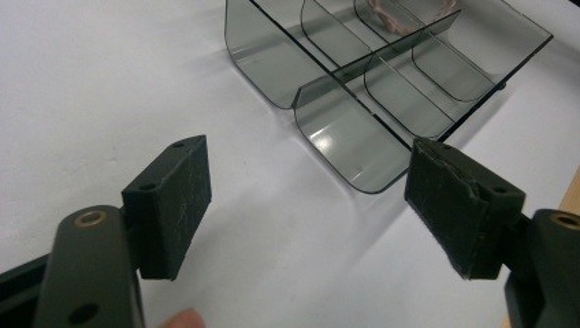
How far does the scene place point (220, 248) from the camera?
0.121 meters

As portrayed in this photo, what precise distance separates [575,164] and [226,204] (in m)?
0.253

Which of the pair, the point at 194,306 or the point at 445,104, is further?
the point at 445,104

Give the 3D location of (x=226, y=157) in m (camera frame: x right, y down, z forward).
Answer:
(-0.031, -0.003, 0.143)

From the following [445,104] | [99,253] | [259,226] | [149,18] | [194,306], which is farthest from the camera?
[445,104]

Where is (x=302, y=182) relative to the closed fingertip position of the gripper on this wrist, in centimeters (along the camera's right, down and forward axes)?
(0.2, 1.4, 3.9)

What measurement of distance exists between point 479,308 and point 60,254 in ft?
0.535

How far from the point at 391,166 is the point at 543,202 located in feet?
0.358

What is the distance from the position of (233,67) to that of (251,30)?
0.033 meters

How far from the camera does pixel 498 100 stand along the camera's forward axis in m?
0.235

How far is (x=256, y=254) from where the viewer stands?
0.404ft

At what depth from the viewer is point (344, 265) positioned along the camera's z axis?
131 mm

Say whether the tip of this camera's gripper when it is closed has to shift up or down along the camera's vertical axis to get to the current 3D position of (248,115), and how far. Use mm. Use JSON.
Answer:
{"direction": "up", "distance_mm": 21}

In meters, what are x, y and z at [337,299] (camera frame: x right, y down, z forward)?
(0.020, 0.056, 0.122)

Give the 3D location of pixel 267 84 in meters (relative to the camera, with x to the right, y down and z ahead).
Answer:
(-0.012, -0.043, 0.160)

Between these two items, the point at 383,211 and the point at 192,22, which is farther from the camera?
the point at 192,22

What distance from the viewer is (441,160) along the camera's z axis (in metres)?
0.086

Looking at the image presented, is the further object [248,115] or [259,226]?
[248,115]

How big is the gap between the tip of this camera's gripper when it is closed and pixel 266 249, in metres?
0.047

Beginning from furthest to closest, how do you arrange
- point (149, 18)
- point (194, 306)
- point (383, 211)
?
point (149, 18), point (383, 211), point (194, 306)

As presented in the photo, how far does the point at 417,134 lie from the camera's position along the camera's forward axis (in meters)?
0.183

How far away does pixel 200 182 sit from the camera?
9.6 cm

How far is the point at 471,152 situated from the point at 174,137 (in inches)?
7.13

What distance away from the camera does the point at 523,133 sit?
0.221 meters

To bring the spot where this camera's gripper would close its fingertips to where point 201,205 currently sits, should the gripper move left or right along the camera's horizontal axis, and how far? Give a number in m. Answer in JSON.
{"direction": "left", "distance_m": 0.034}

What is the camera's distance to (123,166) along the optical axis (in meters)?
0.128

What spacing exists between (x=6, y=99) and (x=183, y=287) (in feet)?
0.378
